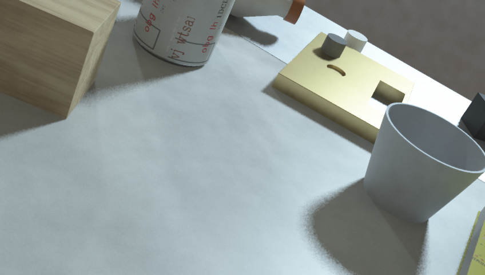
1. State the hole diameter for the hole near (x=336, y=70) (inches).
Approx. 0.8in.
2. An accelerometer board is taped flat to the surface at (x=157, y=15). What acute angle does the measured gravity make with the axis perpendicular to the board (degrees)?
Approx. 90 deg.
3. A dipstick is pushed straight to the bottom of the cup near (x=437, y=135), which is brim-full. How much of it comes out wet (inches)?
Approx. 2.2in.
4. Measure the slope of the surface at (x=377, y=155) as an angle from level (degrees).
Approx. 77 deg.
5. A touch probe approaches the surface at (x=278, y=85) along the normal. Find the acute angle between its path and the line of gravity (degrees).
Approx. 90 deg.
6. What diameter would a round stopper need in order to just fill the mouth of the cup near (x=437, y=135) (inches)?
Approx. 3.3in.
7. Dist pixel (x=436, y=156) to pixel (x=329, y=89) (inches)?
Approx. 4.9in.
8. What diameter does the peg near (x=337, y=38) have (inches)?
Approx. 0.9in.
